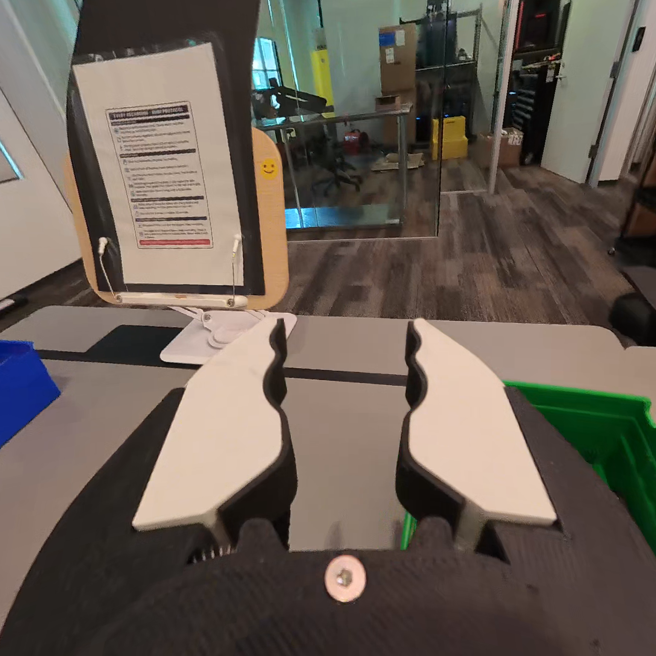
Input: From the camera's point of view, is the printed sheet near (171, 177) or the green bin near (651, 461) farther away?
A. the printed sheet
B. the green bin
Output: A
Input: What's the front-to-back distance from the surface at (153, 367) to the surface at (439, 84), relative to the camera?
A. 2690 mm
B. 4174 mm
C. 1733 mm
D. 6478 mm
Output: B
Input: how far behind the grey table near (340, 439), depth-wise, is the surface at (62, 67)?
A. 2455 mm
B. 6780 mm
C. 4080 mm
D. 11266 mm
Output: A
